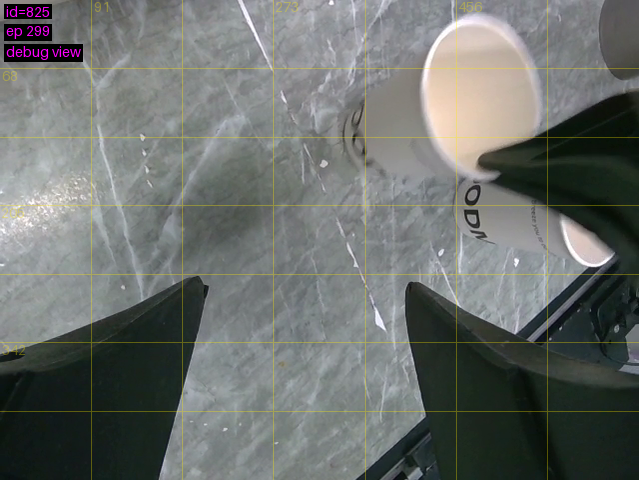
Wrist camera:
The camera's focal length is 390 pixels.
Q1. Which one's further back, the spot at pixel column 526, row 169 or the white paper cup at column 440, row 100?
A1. white paper cup at column 440, row 100

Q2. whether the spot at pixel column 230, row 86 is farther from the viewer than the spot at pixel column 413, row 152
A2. Yep

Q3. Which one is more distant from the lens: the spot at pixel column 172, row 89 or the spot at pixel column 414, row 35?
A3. spot at pixel column 414, row 35

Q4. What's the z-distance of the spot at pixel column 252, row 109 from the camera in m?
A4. 0.273

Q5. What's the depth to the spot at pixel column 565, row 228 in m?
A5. 0.263

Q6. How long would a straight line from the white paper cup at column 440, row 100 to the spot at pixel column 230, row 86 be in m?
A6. 0.145

